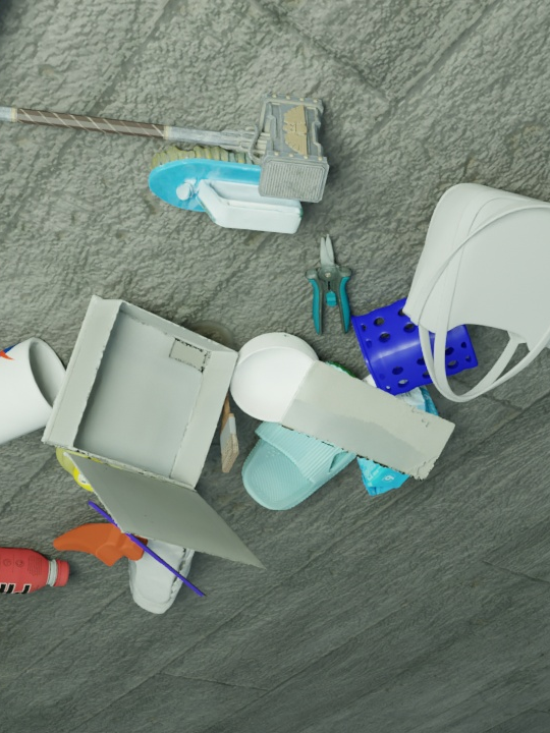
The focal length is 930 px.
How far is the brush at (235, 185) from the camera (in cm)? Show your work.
Edges: (154, 157), (301, 220)
Actual span parallel to the image plane ≈ 14.5 cm
Span in the image = √((301 - 154)² + (220 - 157)²) = 160 px
Depth = focal length × actual span / span in the image = 930 × 14.5 / 160 = 84.3 cm
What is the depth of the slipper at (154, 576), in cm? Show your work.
Edges: (173, 543), (149, 612)
Actual span parallel to the image plane ≈ 10.2 cm
Span in the image = √((173 - 149)² + (612 - 543)²) = 73 px
Depth = focal length × actual span / span in the image = 930 × 10.2 / 73 = 129.9 cm
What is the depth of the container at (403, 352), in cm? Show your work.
Edges: (366, 365), (467, 329)
Actual span parallel to the image plane ≈ 12.0 cm
Span in the image = √((467 - 366)² + (365 - 329)²) = 107 px
Depth = focal length × actual span / span in the image = 930 × 12.0 / 107 = 104.3 cm
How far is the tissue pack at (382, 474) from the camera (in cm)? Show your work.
Edges: (429, 393), (367, 493)
Actual span parallel to the image plane ≈ 14.5 cm
Span in the image = √((429 - 367)² + (493 - 393)²) = 118 px
Depth = focal length × actual span / span in the image = 930 × 14.5 / 118 = 114.3 cm
